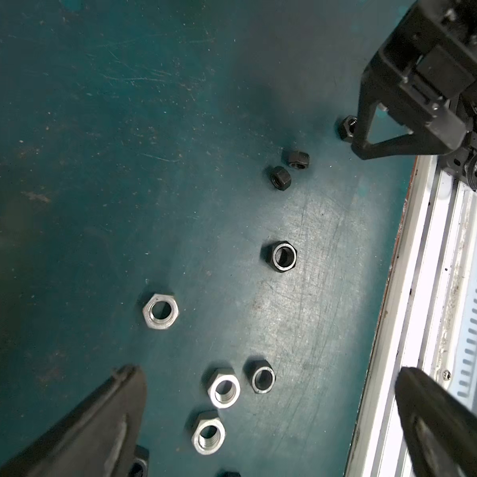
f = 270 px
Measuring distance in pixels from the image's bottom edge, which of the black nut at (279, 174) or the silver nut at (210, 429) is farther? The black nut
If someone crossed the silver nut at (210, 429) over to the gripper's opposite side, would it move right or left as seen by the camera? Right
